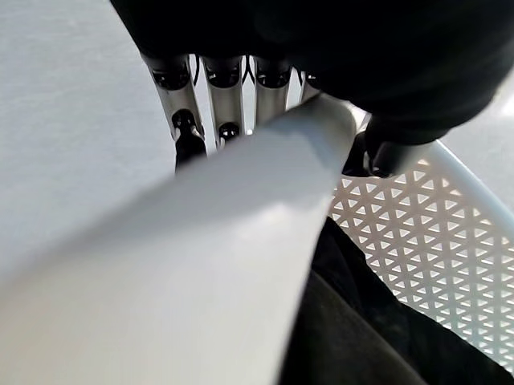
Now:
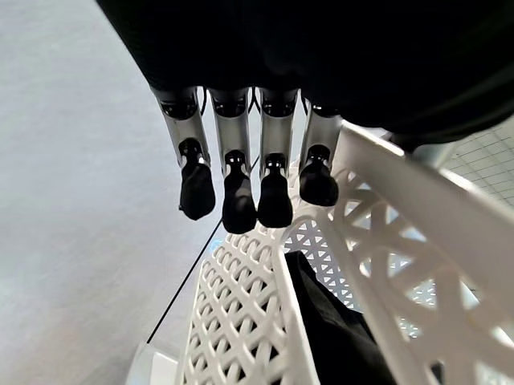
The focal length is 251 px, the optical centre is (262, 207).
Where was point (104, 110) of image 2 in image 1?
[123, 143]
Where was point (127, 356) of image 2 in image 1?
out of view
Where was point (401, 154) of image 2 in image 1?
moved
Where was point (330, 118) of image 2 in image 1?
on the gripper
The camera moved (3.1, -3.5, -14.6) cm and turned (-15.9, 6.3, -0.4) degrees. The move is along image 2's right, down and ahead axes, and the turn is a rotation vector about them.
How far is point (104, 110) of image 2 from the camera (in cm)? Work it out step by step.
In image 1: (123, 143)
Lens distortion: small
With the camera's turn undone = (123, 143) rotated by (15.9, -6.3, 0.4) degrees = (64, 51)
Parallax in y = 51 - 110 = -59 px
Pixels from centre = 51 - 207 = -156 px
Depth = (focal length * move down - pixels from centre * move ahead) / parallax = (251 * (-3.5) - (-156) * (-14.6)) / (-59) = (-878.5 - 2277.6) / (-59) = -3156.1 / (-59) = 53.5 cm
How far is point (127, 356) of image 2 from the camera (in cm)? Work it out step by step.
In image 1: out of view, so can't triangulate
Depth ~ 46.4 cm
